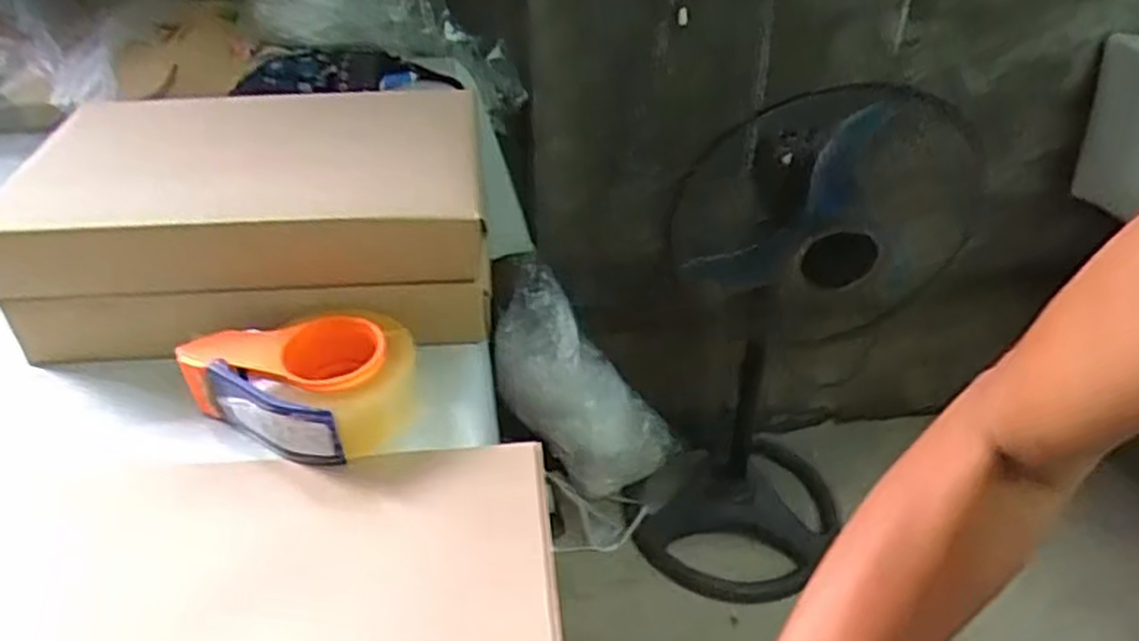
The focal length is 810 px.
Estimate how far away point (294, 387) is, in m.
0.60
